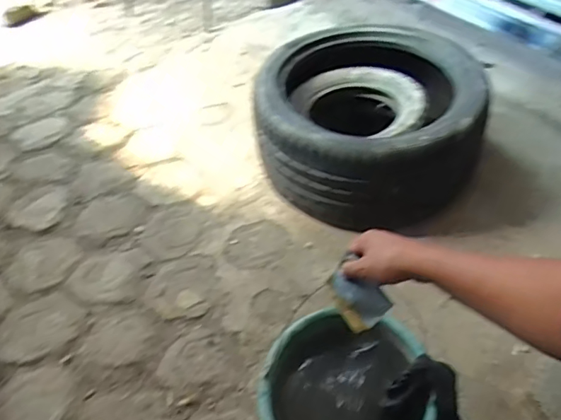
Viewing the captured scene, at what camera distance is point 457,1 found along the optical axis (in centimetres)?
151.5

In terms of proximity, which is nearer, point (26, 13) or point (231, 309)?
point (231, 309)

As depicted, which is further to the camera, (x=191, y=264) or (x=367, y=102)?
(x=367, y=102)

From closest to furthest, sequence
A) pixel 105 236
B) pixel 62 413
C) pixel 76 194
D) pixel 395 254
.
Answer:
pixel 395 254, pixel 62 413, pixel 105 236, pixel 76 194

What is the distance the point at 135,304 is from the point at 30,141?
79.2cm

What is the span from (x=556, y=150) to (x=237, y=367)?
1123 millimetres

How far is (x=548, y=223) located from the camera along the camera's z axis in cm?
121.1

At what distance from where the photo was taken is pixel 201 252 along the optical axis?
1.274 m

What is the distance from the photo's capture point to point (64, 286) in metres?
1.236

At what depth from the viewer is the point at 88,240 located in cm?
132.9

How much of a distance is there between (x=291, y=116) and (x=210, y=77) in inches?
26.78

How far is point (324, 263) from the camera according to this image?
3.947 feet

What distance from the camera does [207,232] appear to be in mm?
1340

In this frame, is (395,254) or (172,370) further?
(172,370)

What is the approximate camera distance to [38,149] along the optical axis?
5.394 feet

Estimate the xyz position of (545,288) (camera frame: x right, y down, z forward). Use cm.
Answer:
(26.4, 7.8, 48.1)

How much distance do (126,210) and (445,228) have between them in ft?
2.839

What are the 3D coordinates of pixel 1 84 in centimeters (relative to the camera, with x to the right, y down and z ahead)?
(-106.2, -47.5, 205.0)

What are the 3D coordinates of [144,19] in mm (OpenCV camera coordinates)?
(-613, -864, 2413)

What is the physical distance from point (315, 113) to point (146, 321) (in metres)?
0.774

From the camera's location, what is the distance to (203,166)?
1.571 metres

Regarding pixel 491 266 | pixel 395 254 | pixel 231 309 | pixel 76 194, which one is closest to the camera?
pixel 491 266

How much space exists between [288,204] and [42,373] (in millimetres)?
696
